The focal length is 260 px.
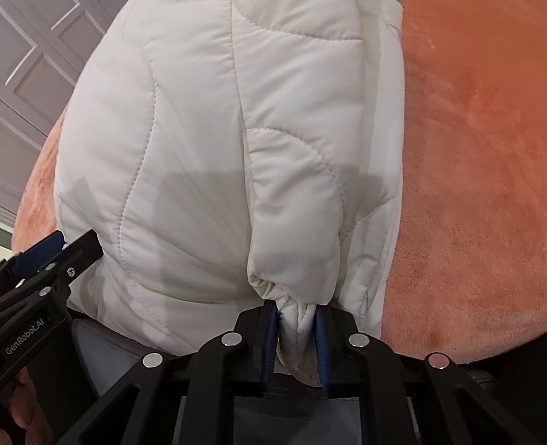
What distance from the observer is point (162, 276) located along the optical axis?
0.113 m

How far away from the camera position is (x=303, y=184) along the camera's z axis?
0.270 feet

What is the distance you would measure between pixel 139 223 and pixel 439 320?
0.149m

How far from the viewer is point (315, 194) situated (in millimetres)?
82

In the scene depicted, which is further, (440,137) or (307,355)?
(440,137)

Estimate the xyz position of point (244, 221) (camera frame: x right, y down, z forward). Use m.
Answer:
(-0.011, 0.000, 0.097)

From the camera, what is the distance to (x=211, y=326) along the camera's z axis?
12.4cm

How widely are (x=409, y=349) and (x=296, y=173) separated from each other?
0.100 meters

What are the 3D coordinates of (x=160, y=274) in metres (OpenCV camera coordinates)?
(-0.053, 0.024, 0.113)

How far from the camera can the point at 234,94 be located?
0.265ft

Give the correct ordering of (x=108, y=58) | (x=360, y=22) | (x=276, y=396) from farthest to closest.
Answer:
(x=276, y=396) → (x=108, y=58) → (x=360, y=22)

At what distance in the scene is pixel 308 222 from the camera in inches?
3.33

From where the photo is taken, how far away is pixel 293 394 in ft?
0.386

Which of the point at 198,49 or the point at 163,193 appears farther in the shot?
the point at 163,193

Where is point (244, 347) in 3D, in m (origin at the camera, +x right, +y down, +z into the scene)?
(-0.009, 0.038, 0.073)

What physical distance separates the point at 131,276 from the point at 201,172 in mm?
73

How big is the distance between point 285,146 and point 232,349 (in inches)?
2.54

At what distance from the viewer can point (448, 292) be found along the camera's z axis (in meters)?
0.108

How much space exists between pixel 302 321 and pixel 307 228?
0.117ft

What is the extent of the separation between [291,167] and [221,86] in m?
0.038

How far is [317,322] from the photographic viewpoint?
89mm

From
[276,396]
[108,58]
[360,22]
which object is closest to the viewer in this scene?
[360,22]
